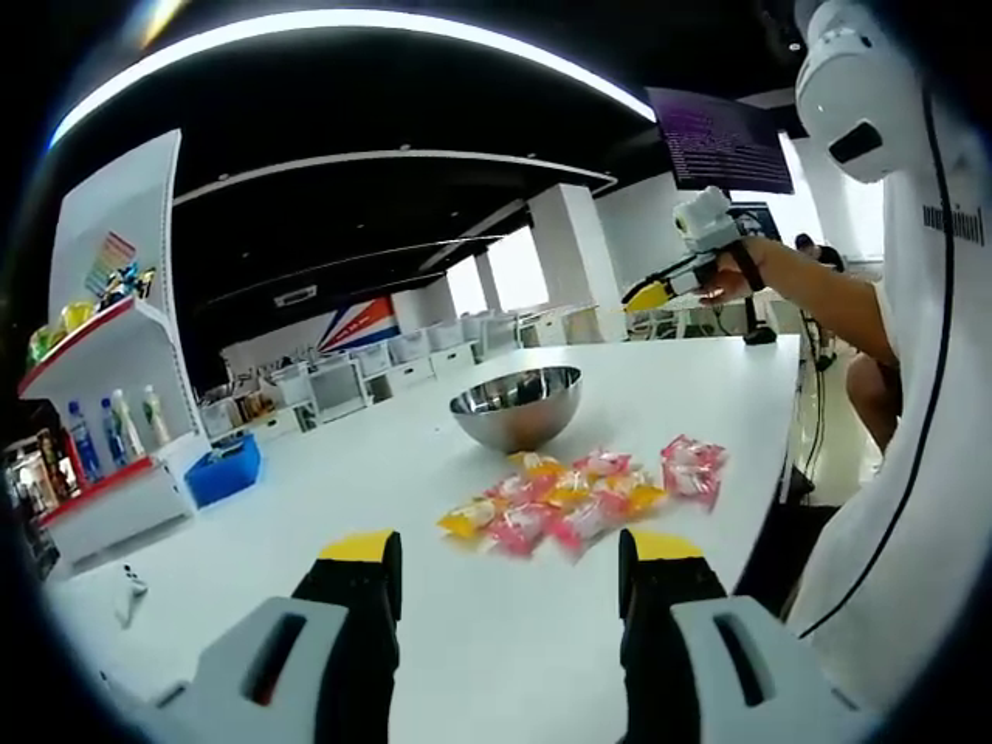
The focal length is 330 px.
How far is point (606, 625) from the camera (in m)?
0.161
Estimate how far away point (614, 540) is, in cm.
24.3
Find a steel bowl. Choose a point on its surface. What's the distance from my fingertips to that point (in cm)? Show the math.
Where the fingertips would meet: pixel (501, 503), depth ≈ 12.4 cm
Steel bowl: pixel (518, 408), depth ≈ 38.5 cm
Ahead = object depth − fingertip depth = 38.5 − 12.4 = 26.1 cm
Right of the fingertips ≈ 1.5 cm
Down from the fingertips ≈ -1.4 cm
Straight-line distance = √(ahead² + right² + down²) = √(26.1² + 1.5² + (-1.4)²) = 26.2 cm
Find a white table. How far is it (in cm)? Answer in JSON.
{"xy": [309, 495], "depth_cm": 47.5}
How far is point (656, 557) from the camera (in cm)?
8.0
